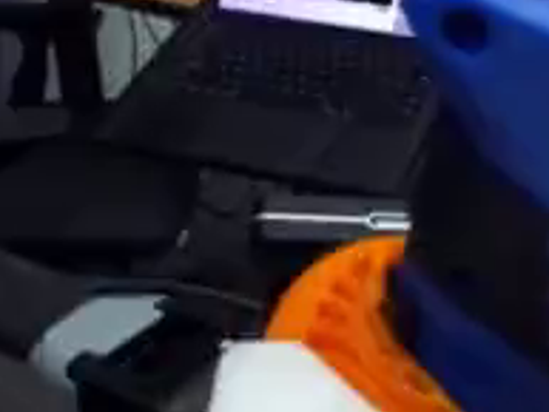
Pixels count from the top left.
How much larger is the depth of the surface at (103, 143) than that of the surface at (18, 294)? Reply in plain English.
About 25.2 in.
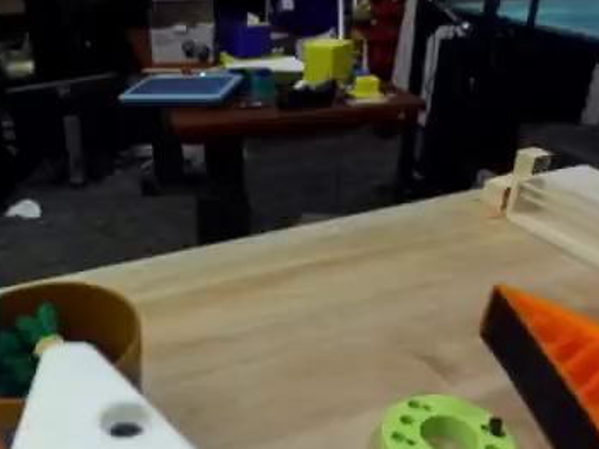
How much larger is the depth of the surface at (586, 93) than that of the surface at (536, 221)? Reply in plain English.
About 57.6 in.
